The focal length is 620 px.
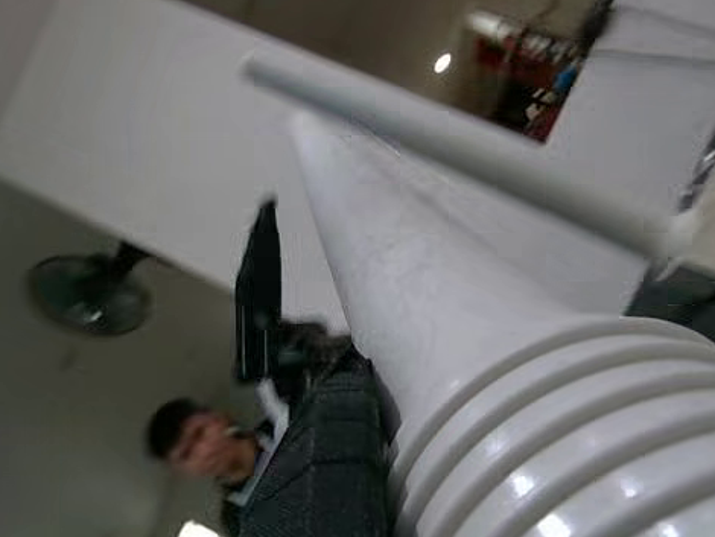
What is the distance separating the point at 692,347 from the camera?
0.072m

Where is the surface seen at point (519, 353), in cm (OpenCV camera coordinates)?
(1.8, 0.9, 6.8)

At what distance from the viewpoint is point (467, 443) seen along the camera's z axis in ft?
0.213

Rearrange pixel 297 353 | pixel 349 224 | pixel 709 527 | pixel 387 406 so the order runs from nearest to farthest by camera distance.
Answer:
pixel 709 527 → pixel 387 406 → pixel 349 224 → pixel 297 353

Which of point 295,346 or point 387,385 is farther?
point 295,346

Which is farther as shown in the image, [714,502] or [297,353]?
[297,353]

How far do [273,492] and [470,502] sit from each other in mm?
22

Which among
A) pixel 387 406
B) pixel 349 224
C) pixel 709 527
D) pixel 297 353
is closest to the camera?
pixel 709 527

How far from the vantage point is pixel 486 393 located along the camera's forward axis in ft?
0.217

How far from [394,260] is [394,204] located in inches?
0.98

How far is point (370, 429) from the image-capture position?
72 millimetres

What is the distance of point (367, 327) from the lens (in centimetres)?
10.0

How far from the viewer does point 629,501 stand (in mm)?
61

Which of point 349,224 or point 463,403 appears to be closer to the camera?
point 463,403

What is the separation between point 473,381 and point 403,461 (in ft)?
0.039

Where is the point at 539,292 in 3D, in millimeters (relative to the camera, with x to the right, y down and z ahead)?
(26, 4, 89)

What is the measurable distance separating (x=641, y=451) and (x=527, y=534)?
15 millimetres

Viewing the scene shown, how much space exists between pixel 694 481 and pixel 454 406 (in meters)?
0.025

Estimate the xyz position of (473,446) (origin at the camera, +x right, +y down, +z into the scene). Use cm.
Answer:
(1.3, 1.9, 6.5)

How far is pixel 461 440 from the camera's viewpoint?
0.213 ft

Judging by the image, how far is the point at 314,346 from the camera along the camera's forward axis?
11.15 inches

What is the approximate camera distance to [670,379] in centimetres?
6.9

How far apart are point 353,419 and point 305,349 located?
0.688 ft
